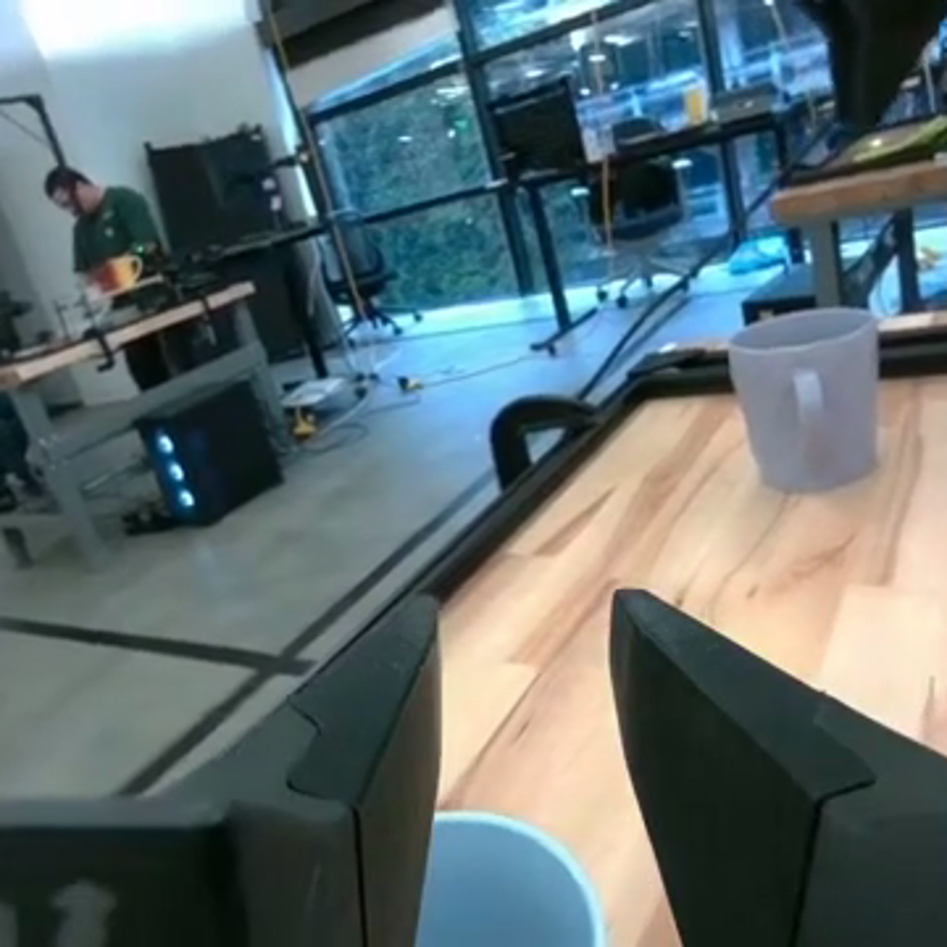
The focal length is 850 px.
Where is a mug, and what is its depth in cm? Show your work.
Position in the image: (806, 356)
Endpoints: (740, 399), (877, 399)
Apparent size = 877 - 740 = 137 px
True size ~ 8.3 cm
Distance = focal length * true size / apparent size = 850 * 8.3 / 137 = 51.5 cm
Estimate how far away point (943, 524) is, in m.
0.470
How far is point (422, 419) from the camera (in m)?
4.181
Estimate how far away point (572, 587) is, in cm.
52.1
